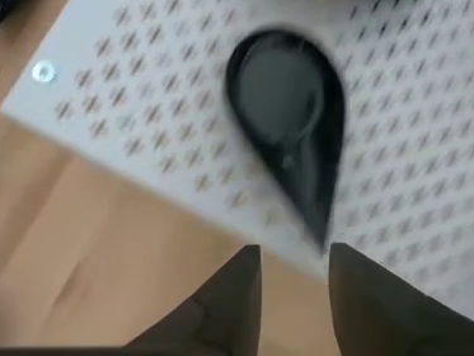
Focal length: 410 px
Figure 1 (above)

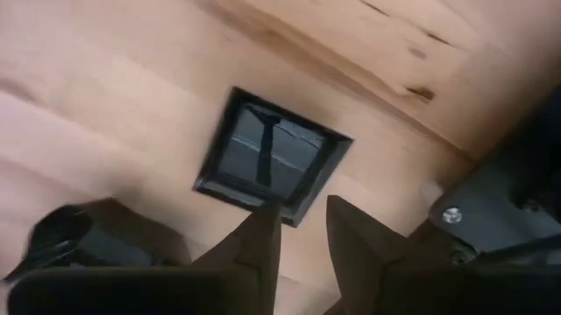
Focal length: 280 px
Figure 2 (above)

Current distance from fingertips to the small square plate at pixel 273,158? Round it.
2 in.
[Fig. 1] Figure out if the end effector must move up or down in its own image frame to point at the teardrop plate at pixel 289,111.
Up.
